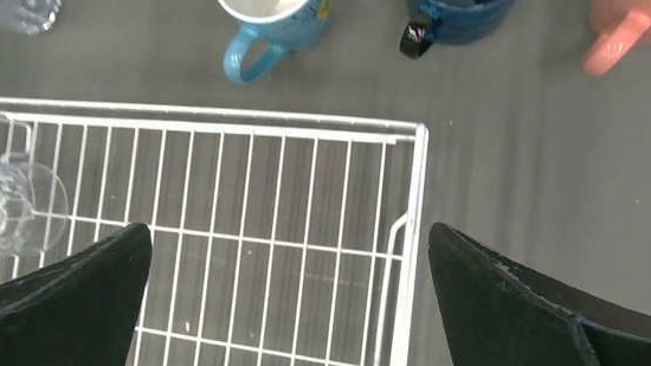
**Which direction in the picture, right or left, would the salmon-pink mug travel if it were pushed directly toward the gripper?**
Left

**Which side of the salmon-pink mug do I put my fingers on to slide it closer to the gripper, right or left, in the camera view?**
Right

